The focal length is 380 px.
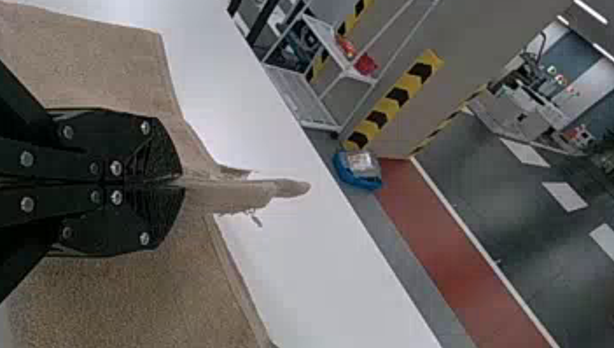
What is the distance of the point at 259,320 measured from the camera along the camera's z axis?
0.32m

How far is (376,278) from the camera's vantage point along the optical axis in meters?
0.46

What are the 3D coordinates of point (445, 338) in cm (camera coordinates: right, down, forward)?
(67.6, 80.6, 183.4)

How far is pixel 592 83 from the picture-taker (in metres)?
9.57

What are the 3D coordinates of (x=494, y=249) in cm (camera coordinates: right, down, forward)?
(146.7, 59.1, 294.6)

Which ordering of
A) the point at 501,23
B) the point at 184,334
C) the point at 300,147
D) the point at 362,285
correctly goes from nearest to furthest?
the point at 184,334, the point at 362,285, the point at 300,147, the point at 501,23

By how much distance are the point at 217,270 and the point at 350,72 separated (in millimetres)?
1887

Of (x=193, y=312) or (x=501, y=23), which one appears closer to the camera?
(x=193, y=312)

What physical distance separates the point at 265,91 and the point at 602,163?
13320 mm

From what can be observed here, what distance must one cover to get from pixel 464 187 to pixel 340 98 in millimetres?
1730

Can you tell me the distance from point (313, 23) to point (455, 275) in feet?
5.78

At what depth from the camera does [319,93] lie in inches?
105.19

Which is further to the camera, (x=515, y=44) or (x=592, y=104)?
(x=592, y=104)

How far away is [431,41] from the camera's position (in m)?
2.10

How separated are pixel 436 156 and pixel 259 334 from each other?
3.58m

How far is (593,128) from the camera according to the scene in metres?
10.24

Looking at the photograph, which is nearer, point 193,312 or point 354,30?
point 193,312

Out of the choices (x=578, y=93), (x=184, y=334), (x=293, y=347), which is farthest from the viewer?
(x=578, y=93)

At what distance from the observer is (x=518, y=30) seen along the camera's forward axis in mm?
2255

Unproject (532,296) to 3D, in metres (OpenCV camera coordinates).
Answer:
(1.684, 0.915, 2.788)

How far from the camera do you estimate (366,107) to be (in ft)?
7.83

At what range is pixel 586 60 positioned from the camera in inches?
370.50

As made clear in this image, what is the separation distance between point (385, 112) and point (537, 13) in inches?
40.76
